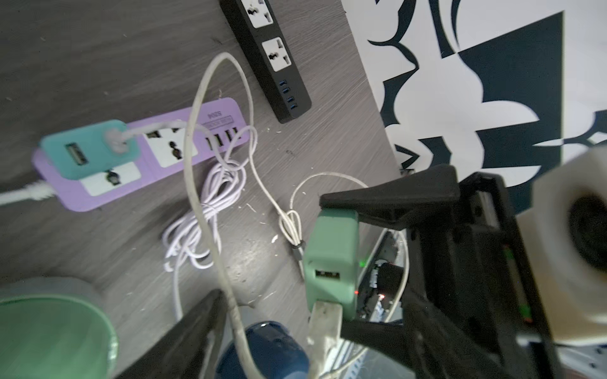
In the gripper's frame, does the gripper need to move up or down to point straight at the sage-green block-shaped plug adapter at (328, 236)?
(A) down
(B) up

B

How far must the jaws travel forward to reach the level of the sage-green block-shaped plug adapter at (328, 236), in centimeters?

1.6 centimeters

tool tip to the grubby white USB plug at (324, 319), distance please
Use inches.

0.4 inches

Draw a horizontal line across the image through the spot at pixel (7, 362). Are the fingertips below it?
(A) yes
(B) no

B

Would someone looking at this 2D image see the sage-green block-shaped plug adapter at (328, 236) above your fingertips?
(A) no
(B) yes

B

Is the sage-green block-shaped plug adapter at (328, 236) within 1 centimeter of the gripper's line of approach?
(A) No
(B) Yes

A

